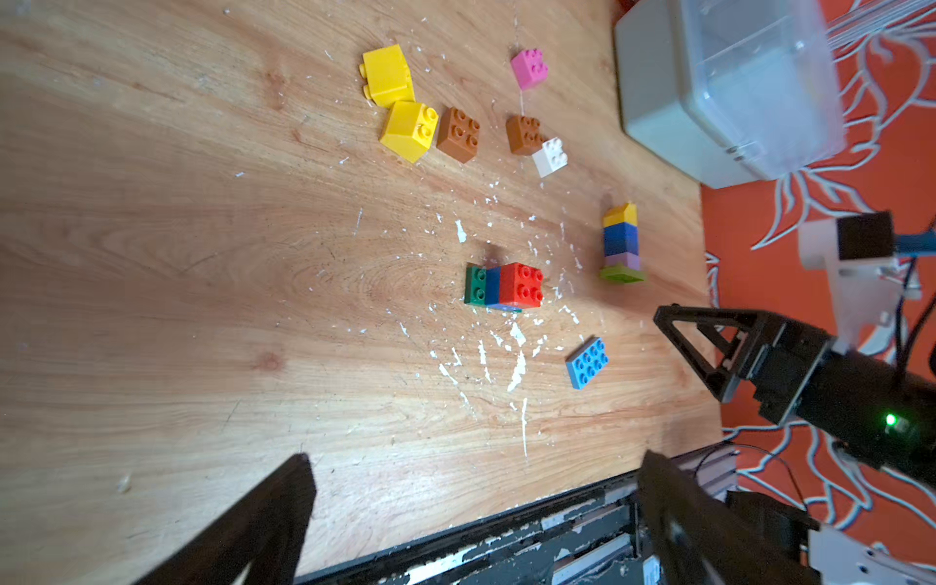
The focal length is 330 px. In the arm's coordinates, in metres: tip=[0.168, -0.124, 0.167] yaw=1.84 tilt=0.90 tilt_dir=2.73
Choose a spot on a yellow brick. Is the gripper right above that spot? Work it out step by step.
Yellow brick: at (407, 132)
Where the gripper would land: (324, 401)
Offset right in the picture: about 0.039 m
Offset up in the picture: about 0.182 m
Picture right, in the arm's axes = (cos(yaw), sin(yaw)) = (cos(1.84), sin(1.84)) = (-0.266, 0.964)
Picture up, in the arm's axes = (-sin(yaw), cos(yaw)) = (-0.964, -0.266)
Move = offset right * picture right + offset up * picture up = 0.039 * (-0.266, 0.964) + 0.182 * (-0.964, -0.266) = (-0.186, -0.011) m
Goal = tip + move = (0.168, -0.124) + (-0.186, -0.011) = (-0.018, -0.135) m
Length of the move = sqrt((-0.186)^2 + (-0.011)^2) = 0.186 m
Lined up (within 0.02 m)? 0.186 >= 0.02, so no
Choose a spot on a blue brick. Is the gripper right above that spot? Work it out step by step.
Blue brick: at (586, 362)
Where the gripper would land: (324, 401)
Offset right in the picture: about 0.274 m
Offset up in the picture: about 0.017 m
Picture right, in the arm's axes = (cos(yaw), sin(yaw)) = (cos(1.84), sin(1.84)) = (-0.266, 0.964)
Picture up, in the arm's axes = (-sin(yaw), cos(yaw)) = (-0.964, -0.266)
Move = offset right * picture right + offset up * picture up = 0.274 * (-0.266, 0.964) + 0.017 * (-0.964, -0.266) = (-0.089, 0.260) m
Goal = tip + move = (0.168, -0.124) + (-0.089, 0.260) = (0.079, 0.136) m
Length of the move = sqrt((-0.089)^2 + 0.260^2) = 0.275 m
Lined up (within 0.02 m)? 0.275 >= 0.02, so no
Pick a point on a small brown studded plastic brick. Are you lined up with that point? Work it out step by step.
Small brown studded plastic brick: at (459, 128)
Where the gripper would land: (324, 401)
Offset right in the picture: about 0.088 m
Offset up in the picture: about 0.206 m
Picture right, in the arm's axes = (cos(yaw), sin(yaw)) = (cos(1.84), sin(1.84)) = (-0.266, 0.964)
Picture up, in the arm's axes = (-sin(yaw), cos(yaw)) = (-0.964, -0.266)
Move = offset right * picture right + offset up * picture up = 0.088 * (-0.266, 0.964) + 0.206 * (-0.964, -0.266) = (-0.222, 0.030) m
Goal = tip + move = (0.168, -0.124) + (-0.222, 0.030) = (-0.054, -0.094) m
Length of the move = sqrt((-0.222)^2 + 0.030^2) = 0.224 m
Lined up (within 0.02 m)? 0.224 >= 0.02, so no
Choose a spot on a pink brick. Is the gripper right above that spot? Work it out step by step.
Pink brick: at (531, 71)
Where the gripper would land: (324, 401)
Offset right in the picture: about 0.185 m
Offset up in the picture: about 0.314 m
Picture right, in the arm's axes = (cos(yaw), sin(yaw)) = (cos(1.84), sin(1.84)) = (-0.266, 0.964)
Picture up, in the arm's axes = (-sin(yaw), cos(yaw)) = (-0.964, -0.266)
Move = offset right * picture right + offset up * picture up = 0.185 * (-0.266, 0.964) + 0.314 * (-0.964, -0.266) = (-0.352, 0.095) m
Goal = tip + move = (0.168, -0.124) + (-0.352, 0.095) = (-0.184, -0.029) m
Length of the move = sqrt((-0.352)^2 + 0.095^2) = 0.365 m
Lined up (within 0.02 m)? 0.365 >= 0.02, so no
